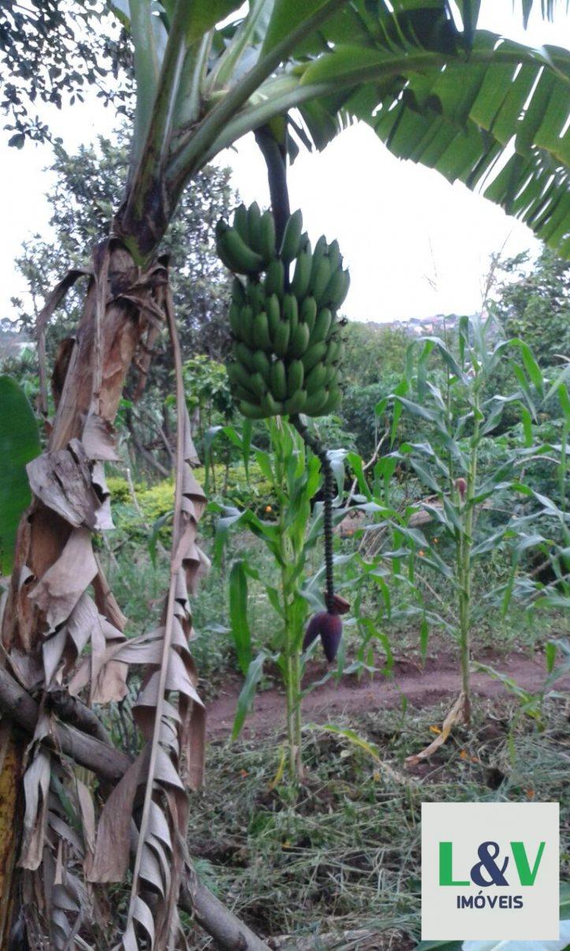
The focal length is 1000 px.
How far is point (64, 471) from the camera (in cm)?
239.4
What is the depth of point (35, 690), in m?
2.375
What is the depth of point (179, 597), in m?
2.521
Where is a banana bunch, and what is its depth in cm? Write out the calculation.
Position in the image: (282, 317)
Edges: (269, 212), (296, 414)
Size in pixels = √((296 - 269)² + (414 - 212)²) = 204 px
True size ≈ 57.2 cm
Distance = focal length × true size / size in pixels = 1000 × 57.2 / 204 = 280.4 cm
